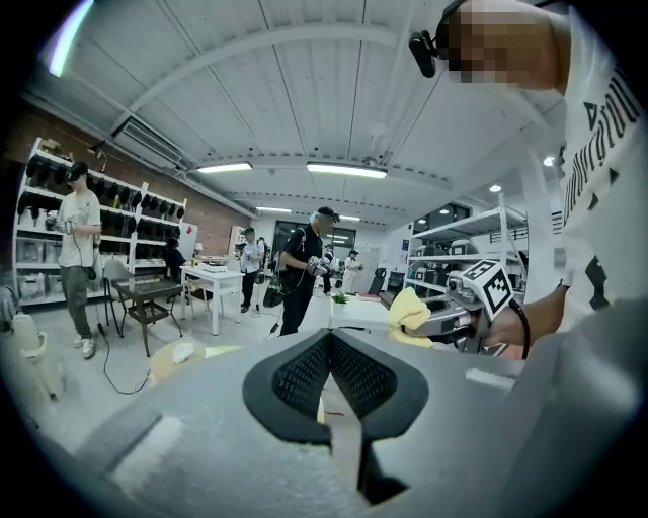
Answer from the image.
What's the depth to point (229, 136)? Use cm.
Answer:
191.6
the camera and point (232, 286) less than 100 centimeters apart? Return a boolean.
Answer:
false
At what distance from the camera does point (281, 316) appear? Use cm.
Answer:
284.3
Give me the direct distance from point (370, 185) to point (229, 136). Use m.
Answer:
3.008
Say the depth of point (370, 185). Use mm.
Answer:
3302
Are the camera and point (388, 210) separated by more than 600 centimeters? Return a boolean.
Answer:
false
